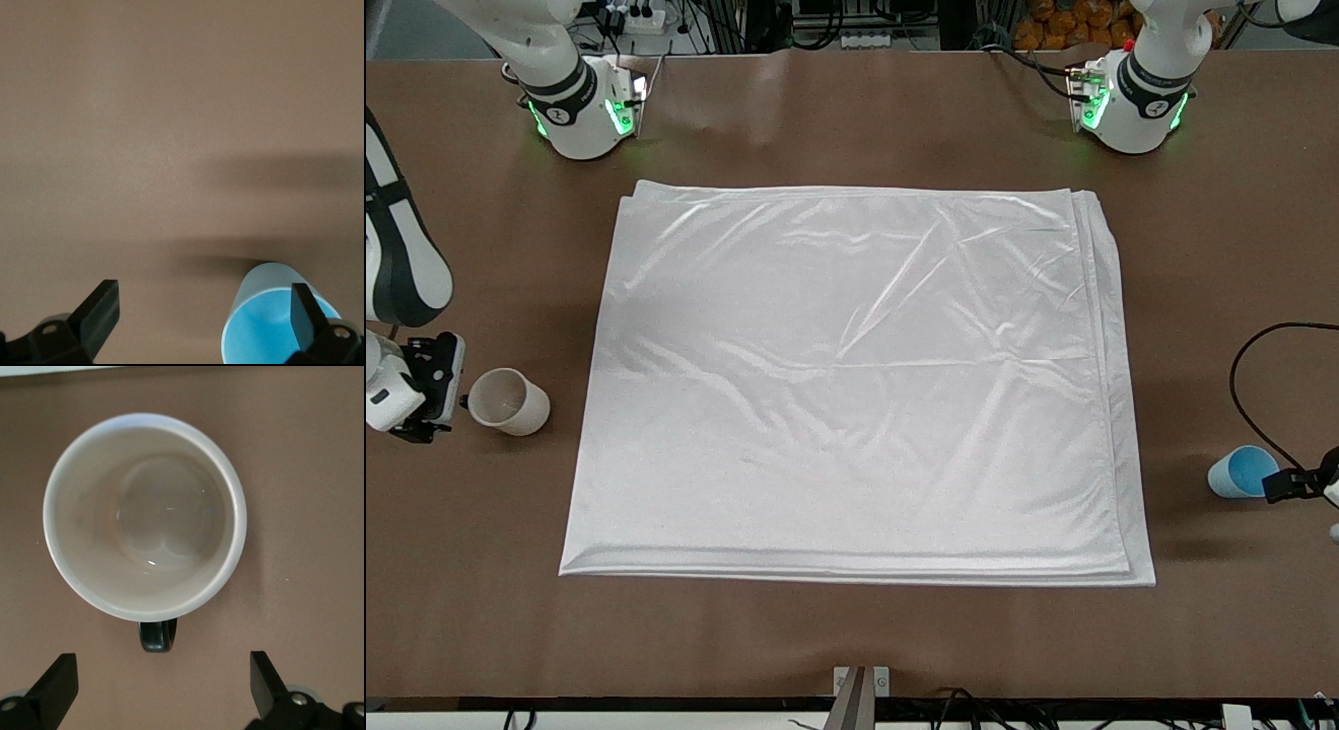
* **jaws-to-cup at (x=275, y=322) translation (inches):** right: 2.2, down: 2.6, forward: 3.4
